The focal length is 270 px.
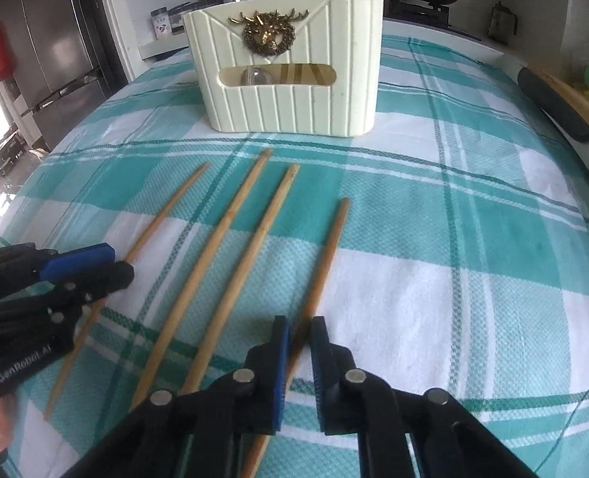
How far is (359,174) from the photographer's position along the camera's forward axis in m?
0.187

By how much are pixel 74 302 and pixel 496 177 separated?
31.2 centimetres

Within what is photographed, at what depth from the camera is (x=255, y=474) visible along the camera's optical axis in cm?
8.3

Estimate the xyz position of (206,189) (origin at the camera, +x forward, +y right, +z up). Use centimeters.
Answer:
(19.1, -6.5, 3.8)

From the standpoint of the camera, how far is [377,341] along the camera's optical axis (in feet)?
0.386

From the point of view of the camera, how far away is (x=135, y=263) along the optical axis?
155mm

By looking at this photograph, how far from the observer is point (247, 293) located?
0.454 ft

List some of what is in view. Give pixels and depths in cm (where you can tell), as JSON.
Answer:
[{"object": "cream utensil holder", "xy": [289, 78], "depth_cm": 18.3}, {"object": "steel fridge", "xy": [55, 39]}]

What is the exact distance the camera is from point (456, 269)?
13.6 centimetres

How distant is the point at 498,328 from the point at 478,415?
0.050m

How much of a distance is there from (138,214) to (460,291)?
0.749 ft

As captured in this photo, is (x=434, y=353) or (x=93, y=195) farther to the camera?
(x=93, y=195)

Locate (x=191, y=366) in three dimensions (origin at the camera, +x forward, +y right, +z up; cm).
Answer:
(11.4, -5.1, -6.2)

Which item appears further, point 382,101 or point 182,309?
point 382,101

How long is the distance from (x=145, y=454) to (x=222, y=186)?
0.177m

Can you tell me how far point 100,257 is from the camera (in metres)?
0.146

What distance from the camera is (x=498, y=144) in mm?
206

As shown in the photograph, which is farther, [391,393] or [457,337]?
[457,337]
